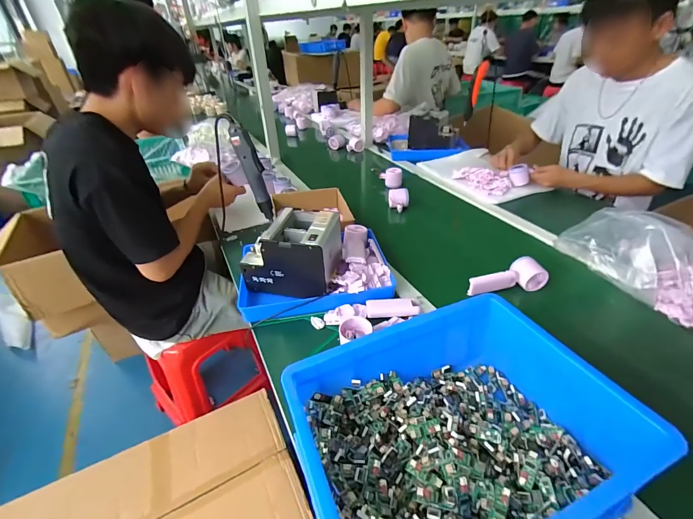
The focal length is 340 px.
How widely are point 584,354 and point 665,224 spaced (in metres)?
0.285

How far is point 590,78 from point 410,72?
2.761 ft

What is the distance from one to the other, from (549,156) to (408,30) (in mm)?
1077

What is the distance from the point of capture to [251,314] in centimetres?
65.6

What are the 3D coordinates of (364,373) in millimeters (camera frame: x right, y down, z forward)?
(25, 159, 472)

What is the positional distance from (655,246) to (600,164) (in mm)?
584

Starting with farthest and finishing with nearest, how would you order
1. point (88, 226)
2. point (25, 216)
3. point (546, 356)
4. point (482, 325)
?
point (25, 216) > point (88, 226) > point (482, 325) > point (546, 356)

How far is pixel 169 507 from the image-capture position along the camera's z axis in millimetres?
747

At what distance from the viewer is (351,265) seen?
2.287ft

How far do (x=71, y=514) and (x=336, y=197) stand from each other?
3.122 feet

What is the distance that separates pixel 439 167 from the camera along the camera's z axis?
4.091 feet

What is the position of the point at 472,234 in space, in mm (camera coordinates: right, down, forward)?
(345, -68, 923)

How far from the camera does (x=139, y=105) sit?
2.454ft

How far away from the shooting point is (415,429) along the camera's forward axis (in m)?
0.413

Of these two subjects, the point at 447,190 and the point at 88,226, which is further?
the point at 447,190

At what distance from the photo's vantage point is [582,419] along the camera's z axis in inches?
16.35

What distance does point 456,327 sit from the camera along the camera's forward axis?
50.8cm

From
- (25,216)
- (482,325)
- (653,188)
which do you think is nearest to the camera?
(482,325)

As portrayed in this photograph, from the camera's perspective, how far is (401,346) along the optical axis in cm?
48.2

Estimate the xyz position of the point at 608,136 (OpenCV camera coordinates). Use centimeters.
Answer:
(81.8, -38.3, 105.2)

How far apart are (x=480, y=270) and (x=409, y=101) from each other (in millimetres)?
1254

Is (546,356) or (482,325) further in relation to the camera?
(482,325)

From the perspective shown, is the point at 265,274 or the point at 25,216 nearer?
the point at 265,274
